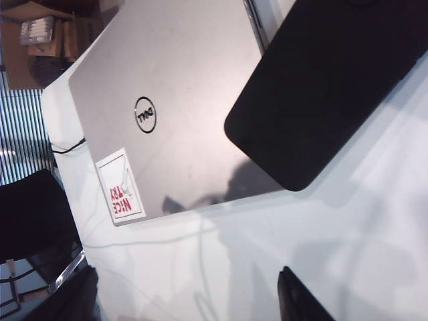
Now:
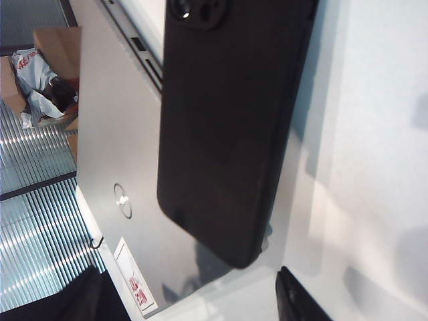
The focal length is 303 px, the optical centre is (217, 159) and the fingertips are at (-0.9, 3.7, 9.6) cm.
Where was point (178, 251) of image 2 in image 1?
[208, 171]
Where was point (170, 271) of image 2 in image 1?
[186, 187]
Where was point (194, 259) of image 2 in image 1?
[228, 179]
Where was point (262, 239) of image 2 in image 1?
[320, 172]
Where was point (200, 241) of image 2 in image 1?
[259, 165]
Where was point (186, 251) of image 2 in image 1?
[220, 172]
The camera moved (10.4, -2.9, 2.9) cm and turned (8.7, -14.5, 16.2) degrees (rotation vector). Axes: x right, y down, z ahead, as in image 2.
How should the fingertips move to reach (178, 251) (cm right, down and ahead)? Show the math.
Same point in image 1: (208, 171)
Lens distortion: small
Without the rotation = (208, 171) rotated by (-8.7, 14.5, -16.2) degrees = (296, 209)
Shift in x = 296 − 178 = 118 px
Pixels from centre = 296 − 217 = 79 px
Depth = (focal length × move right − pixels from centre × move ahead) / shift = (303 × 10.4 − 79 × 2.9) / 118 = (3151.2 − 229.1) / 118 = 2922.1 / 118 = 24.8 cm
Right of the camera = (x − centre x) × depth / focal length = (178 − 217) × 24.8 / 303 = -3.2 cm
Down from the camera = (y − centre y) × depth / focal length = (251 − 159) × 24.8 / 303 = 7.5 cm
From the fingertips = (right, down, depth) − fingertips = (-3.2, 7.5, 24.8) − (-0.9, 3.7, 9.6) = (-2.3, 3.8, 15.2) cm
Between the fingers? no
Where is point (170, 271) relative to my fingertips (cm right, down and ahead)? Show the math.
Same point in image 1: (186, 187)
Lens distortion: small
Without the rotation = (186, 187) rotated by (-8.7, 14.5, -16.2) degrees = (279, 231)
Shift in x = 279 − 170 = 109 px
Pixels from centre = 279 − 217 = 62 px
Depth = (focal length × move right − pixels from centre × move ahead) / shift = (303 × 10.4 − 62 × 2.9) / 109 = (3151.2 − 179.8) / 109 = 2971.4 / 109 = 27.3 cm
Right of the camera = (x − centre x) × depth / focal length = (170 − 217) × 27.3 / 303 = -4.2 cm
Down from the camera = (y − centre y) × depth / focal length = (271 − 159) × 27.3 / 303 = 10.1 cm
From the fingertips = (right, down, depth) − fingertips = (-4.2, 10.1, 27.3) − (-0.9, 3.7, 9.6) = (-3.3, 6.4, 17.7) cm
Between the fingers? no
